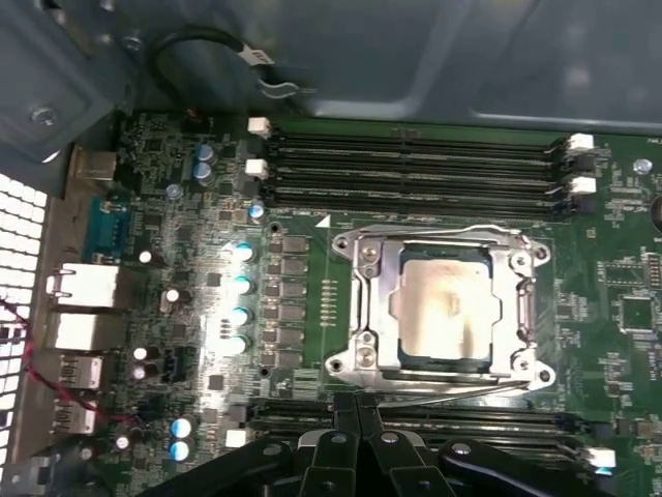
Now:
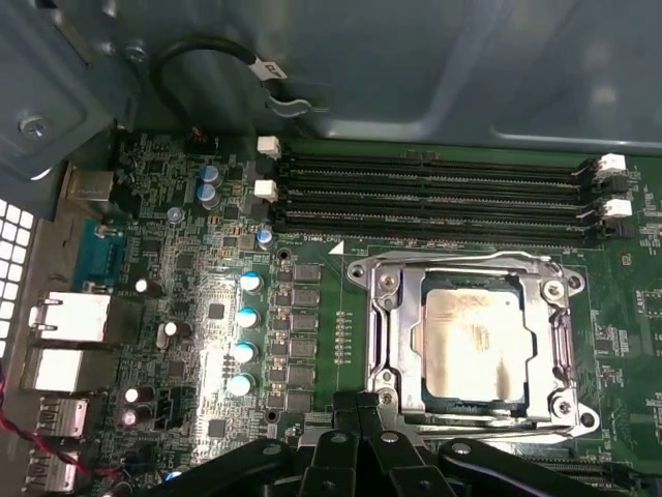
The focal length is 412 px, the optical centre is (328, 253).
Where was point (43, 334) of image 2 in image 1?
[60, 301]
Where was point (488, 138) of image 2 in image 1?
[467, 117]
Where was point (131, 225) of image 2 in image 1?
[134, 200]
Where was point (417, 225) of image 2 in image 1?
[398, 200]
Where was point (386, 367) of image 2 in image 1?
[366, 329]
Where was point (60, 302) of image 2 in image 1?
[73, 272]
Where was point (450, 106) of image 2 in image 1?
[429, 88]
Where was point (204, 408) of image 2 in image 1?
[204, 365]
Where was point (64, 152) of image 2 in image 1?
[71, 137]
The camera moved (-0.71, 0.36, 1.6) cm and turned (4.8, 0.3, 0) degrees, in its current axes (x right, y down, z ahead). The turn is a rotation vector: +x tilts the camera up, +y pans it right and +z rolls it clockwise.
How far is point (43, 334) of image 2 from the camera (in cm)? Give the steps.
Match in image 1: (60, 301)
Lens distortion: small
Without the rotation = (60, 301) rotated by (-4.8, -0.3, 0) degrees = (53, 337)
Parallax in x = 53 − 43 = 10 px
Pixels from centre = 53 − 328 = -275 px
Depth = (focal length × move right − pixels from centre × move ahead) / parallax = (412 × (-0.71) − (-275) × 1.6) / 10 = (-292.52 − (-440)) / 10 = 147.48 / 10 = 14.7 cm
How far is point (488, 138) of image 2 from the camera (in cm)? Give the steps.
Match in image 1: (467, 117)
Lens distortion: small
Without the rotation = (467, 117) rotated by (-4.8, -0.3, 0) degrees = (461, 155)
Parallax in x = 461 − 488 = -27 px
Pixels from centre = 461 − 328 = 133 px
Depth = (focal length × move right − pixels from centre × move ahead) / parallax = (412 × (-0.71) − 133 × 1.6) / (-27) = (-292.52 − 212.8) / (-27) = -505.32 / (-27) = 18.7 cm
